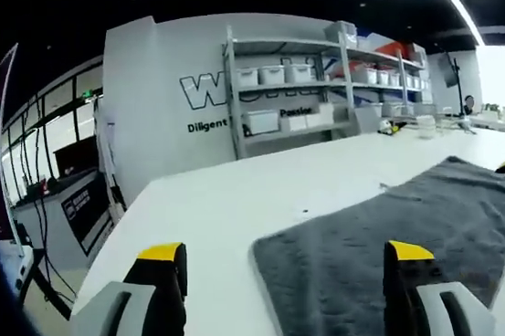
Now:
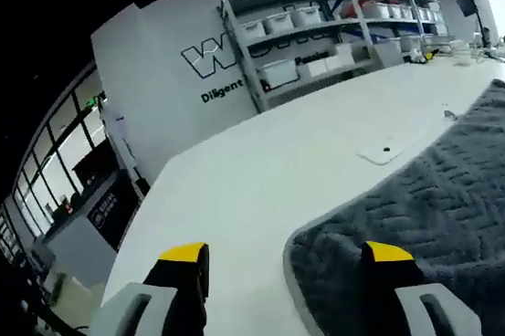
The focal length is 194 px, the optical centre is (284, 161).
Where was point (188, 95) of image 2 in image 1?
[176, 122]
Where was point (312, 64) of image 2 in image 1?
[294, 119]
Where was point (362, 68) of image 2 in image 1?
[339, 129]
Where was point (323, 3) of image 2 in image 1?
[318, 60]
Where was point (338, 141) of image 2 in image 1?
[278, 199]
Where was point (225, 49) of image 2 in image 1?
[218, 87]
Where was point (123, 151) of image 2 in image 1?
[106, 155]
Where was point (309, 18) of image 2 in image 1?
[300, 75]
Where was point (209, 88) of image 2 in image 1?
[196, 120]
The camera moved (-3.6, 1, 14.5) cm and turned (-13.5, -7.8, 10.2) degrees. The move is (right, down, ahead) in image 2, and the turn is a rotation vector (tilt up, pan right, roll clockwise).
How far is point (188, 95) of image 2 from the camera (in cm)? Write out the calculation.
Match in image 1: (176, 122)
Lens distortion: too large to triangulate
Estimated depth ≈ 205.7 cm
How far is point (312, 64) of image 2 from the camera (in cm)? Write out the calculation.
Match in image 1: (294, 119)
Lens distortion: too large to triangulate
Estimated depth ≈ 190.0 cm
